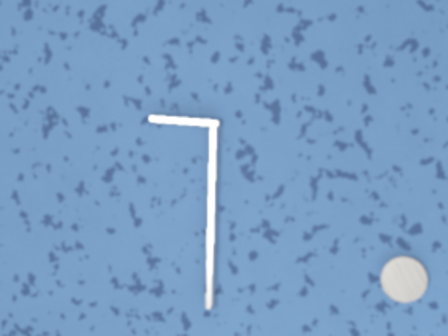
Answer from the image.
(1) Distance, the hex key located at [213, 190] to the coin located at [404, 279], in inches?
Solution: 3.6in.
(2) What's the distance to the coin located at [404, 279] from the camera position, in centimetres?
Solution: 30.9cm.
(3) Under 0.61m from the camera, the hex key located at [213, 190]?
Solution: Yes.
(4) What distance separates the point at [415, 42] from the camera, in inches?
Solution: 11.8in.
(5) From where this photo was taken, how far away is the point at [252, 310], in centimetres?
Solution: 33.8cm.
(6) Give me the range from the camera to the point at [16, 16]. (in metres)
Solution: 0.365m.
